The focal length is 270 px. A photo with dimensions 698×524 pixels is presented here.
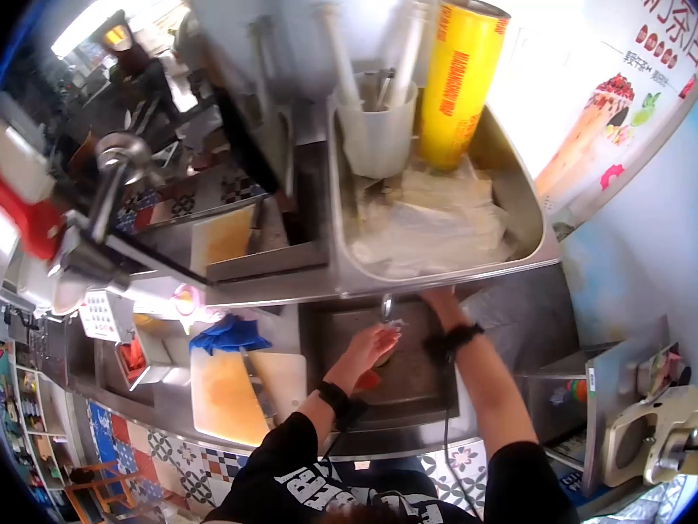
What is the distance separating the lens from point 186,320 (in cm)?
64.1

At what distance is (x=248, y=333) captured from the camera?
0.721m

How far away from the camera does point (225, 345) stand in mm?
701

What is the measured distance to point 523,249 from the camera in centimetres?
30.2

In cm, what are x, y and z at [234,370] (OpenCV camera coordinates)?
(-31.7, 29.7, 64.5)

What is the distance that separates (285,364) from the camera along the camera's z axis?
0.667m

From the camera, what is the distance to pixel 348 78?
29.8 cm

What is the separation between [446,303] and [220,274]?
38.4 centimetres

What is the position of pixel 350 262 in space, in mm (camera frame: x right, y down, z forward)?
(1, 1, 264)

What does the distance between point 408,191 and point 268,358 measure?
56.1 cm

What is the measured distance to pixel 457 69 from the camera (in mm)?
228

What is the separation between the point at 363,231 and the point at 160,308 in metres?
0.657

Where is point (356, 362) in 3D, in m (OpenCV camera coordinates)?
(0.012, 0.193, 0.488)

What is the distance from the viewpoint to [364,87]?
32.4 centimetres

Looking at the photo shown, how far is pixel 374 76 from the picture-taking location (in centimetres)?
31.1
